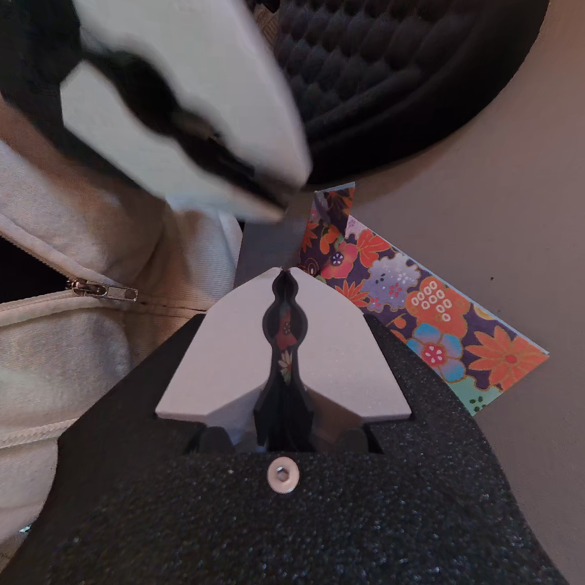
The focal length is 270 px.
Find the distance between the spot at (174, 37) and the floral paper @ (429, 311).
0.116 meters
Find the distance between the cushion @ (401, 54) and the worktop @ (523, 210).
0.074 meters
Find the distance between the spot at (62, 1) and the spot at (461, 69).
0.131 meters
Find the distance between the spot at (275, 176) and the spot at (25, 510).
0.203 meters
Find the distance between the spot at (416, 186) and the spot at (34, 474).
0.222 meters
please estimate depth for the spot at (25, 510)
0.136 meters
